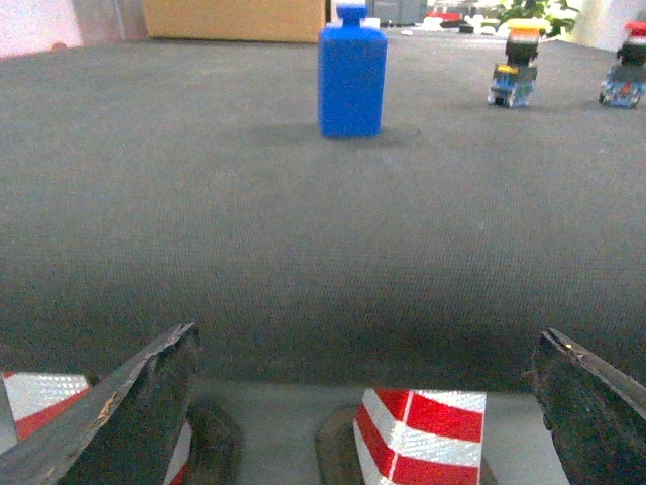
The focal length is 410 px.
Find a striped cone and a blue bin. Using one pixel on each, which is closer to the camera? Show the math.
Striped cone: pixel (418, 437), depth: about 62.3 cm
Blue bin: pixel (350, 50), depth: about 29.0 cm
Comparison: 29.0 < 62.3
Answer: blue bin
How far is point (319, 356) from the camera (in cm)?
19.1
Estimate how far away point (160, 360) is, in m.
0.08
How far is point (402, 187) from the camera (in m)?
0.24
